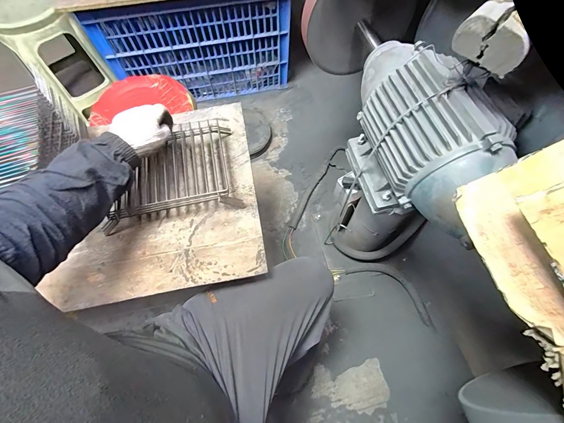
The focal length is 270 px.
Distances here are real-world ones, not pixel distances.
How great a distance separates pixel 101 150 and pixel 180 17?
925 millimetres

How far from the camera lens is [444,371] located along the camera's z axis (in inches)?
31.98

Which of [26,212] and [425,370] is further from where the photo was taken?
[425,370]

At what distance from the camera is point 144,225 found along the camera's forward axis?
0.58m

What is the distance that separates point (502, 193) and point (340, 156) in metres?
0.93

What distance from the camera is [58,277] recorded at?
53.6 centimetres

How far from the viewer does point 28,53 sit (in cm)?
106.9

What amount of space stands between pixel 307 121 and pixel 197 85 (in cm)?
58.5

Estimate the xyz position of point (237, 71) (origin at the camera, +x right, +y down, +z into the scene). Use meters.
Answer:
(-0.219, -0.689, 1.354)

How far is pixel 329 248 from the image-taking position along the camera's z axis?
3.428 ft

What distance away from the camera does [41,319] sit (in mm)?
264

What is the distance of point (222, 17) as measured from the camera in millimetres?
1115

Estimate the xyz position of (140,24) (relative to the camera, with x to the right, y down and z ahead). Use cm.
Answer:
(-55.9, -73.6, 108.1)

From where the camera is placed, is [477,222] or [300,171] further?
[300,171]

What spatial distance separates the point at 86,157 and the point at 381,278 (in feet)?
3.05

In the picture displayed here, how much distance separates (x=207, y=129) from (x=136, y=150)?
18.1 cm

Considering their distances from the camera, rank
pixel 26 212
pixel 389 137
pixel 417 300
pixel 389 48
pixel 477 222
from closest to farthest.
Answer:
pixel 477 222
pixel 26 212
pixel 389 137
pixel 389 48
pixel 417 300

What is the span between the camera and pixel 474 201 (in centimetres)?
32.9

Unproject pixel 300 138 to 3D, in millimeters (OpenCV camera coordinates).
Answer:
(87, -353, 1320)

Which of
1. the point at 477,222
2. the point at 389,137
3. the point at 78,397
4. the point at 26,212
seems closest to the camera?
the point at 78,397

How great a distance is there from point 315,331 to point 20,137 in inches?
28.38

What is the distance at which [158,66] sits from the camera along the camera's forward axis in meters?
1.23

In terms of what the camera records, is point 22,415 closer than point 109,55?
Yes
